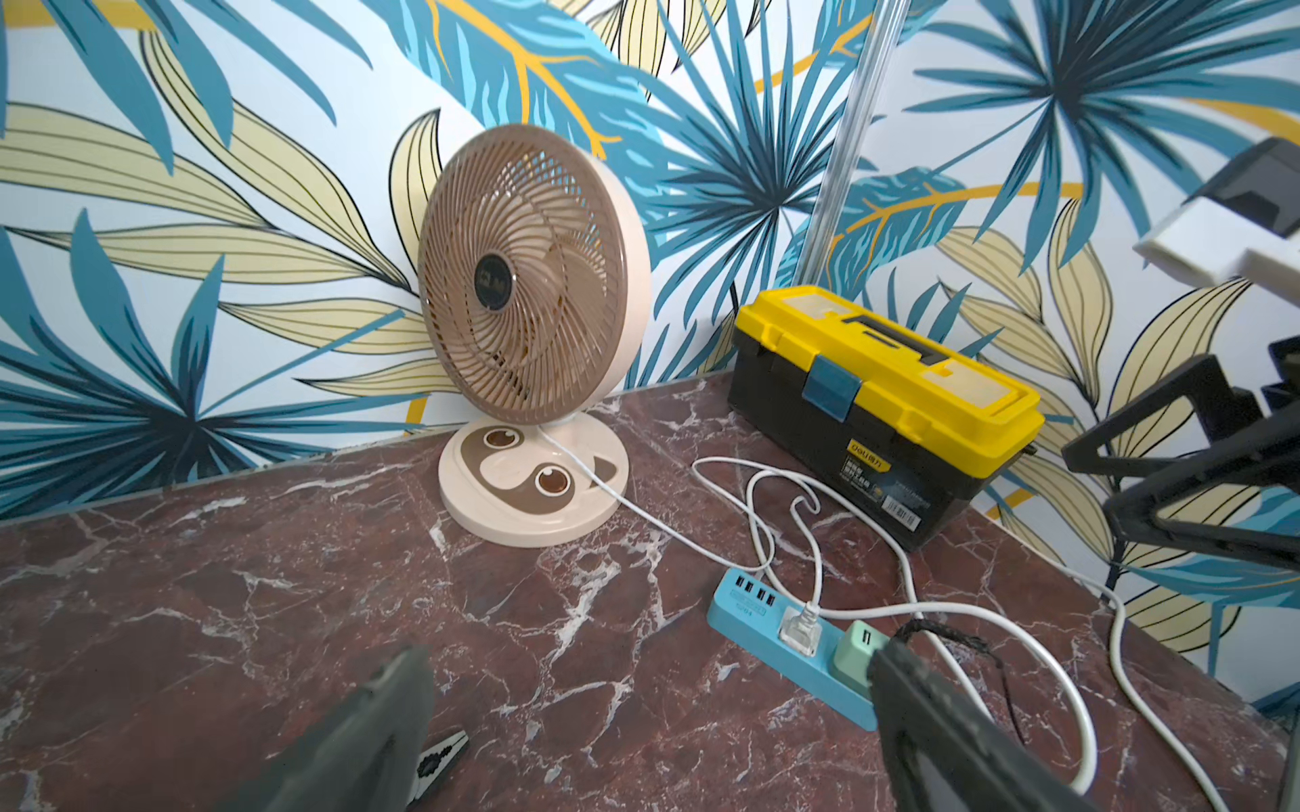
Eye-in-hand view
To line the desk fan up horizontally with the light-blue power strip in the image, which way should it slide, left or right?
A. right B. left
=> A
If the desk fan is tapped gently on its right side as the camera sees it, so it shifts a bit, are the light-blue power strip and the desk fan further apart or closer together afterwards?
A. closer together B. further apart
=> B
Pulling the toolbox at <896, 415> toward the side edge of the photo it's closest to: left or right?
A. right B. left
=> A
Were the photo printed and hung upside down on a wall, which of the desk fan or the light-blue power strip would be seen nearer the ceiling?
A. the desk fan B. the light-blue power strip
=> B
